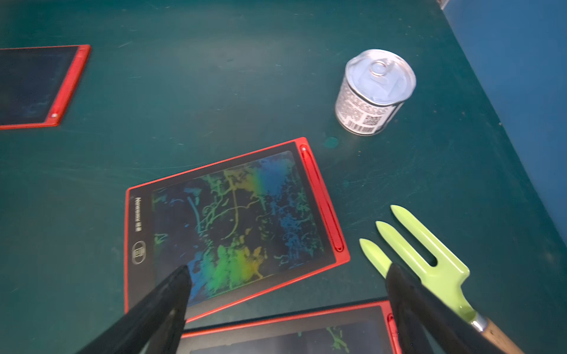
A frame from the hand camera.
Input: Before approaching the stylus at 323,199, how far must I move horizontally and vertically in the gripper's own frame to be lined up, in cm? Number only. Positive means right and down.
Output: 4.6, 5.3
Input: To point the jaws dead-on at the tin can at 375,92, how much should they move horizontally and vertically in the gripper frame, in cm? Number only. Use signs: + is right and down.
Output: 10.1, -5.7
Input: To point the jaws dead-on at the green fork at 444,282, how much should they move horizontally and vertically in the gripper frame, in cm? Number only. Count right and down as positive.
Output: 16.3, 10.3
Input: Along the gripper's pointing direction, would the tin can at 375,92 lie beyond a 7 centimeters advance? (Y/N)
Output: Y
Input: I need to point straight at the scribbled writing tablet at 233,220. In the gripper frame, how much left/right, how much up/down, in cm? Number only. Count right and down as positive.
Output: -6.0, 6.7
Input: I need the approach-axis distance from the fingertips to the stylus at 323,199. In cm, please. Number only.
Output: 13.5
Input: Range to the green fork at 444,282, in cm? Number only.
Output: 20.3
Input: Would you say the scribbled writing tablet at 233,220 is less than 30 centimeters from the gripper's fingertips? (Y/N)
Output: Y
